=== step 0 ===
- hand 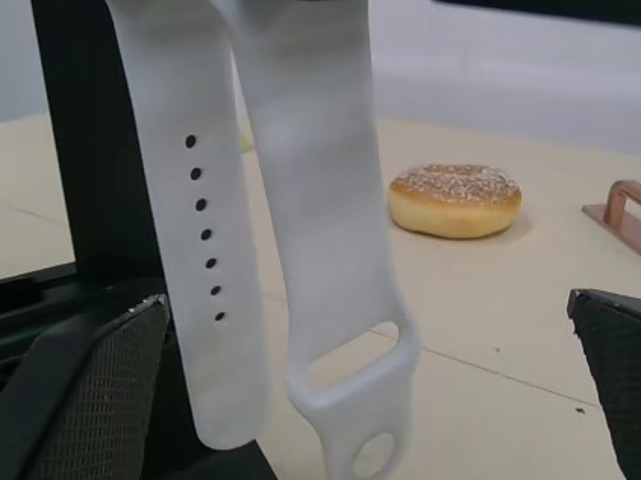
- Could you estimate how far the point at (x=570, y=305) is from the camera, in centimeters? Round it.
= 11
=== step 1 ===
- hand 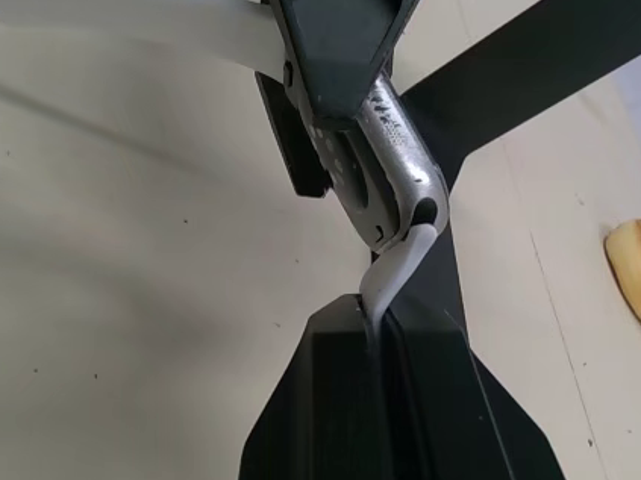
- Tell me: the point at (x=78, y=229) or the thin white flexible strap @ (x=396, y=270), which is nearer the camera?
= thin white flexible strap @ (x=396, y=270)
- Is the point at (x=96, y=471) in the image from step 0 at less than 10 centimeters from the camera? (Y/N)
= Y
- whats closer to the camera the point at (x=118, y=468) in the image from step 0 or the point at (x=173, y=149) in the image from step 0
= point at (x=118, y=468) in the image from step 0
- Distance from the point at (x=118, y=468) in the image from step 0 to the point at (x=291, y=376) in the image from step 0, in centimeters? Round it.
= 6
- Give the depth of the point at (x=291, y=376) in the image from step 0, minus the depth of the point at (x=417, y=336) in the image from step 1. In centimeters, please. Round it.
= 6
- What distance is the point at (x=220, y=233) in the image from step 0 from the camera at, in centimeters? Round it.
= 14
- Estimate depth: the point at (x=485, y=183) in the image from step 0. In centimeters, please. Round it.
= 41
